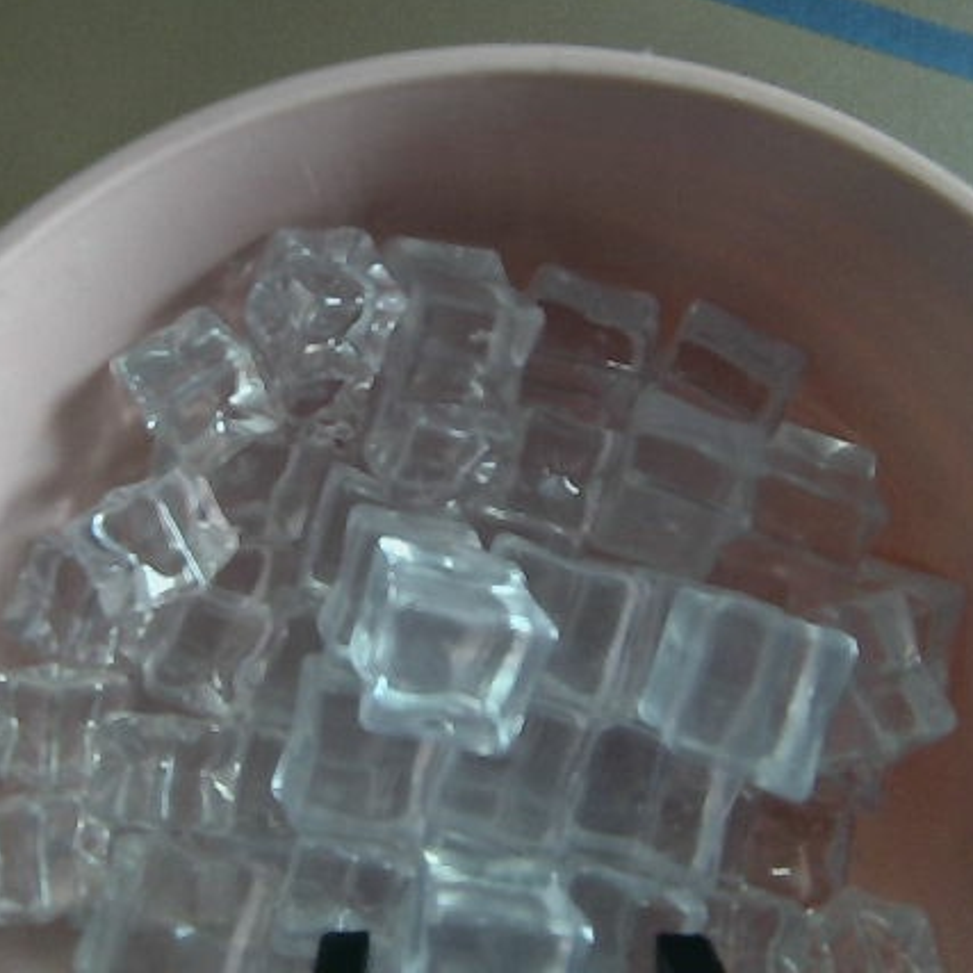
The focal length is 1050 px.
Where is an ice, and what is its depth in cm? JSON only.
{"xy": [746, 682], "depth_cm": 14.8}
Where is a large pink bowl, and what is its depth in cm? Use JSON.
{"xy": [680, 181], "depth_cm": 15.4}
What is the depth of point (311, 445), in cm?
17.5
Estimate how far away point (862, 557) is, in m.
0.181
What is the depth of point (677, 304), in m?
0.184
